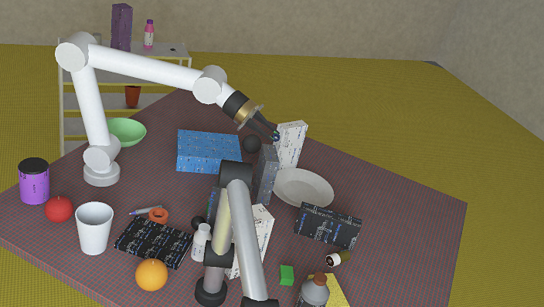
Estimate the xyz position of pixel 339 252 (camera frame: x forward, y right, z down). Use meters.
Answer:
(1.379, 0.182, 0.268)

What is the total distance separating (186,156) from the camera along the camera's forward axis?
1.553m

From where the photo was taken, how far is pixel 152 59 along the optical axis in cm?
130.6

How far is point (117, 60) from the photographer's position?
1.271m

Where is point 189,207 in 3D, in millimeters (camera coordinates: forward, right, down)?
(1451, -237, 154)

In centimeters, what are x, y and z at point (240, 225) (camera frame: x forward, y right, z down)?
(95.3, -5.9, 13.6)

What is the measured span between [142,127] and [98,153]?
30.4 centimetres

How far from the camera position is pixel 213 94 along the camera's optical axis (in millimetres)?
1334

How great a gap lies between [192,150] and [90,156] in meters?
0.320

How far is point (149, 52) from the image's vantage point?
2.450 meters

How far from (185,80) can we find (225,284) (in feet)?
1.733

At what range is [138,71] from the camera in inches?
50.78

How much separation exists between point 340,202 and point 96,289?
0.796 m

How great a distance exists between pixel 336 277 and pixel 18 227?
2.701 ft

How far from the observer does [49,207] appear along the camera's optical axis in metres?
1.253

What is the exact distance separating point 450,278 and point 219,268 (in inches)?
27.38

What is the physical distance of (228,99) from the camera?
52.07 inches

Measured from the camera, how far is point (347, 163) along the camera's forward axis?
1.825 metres
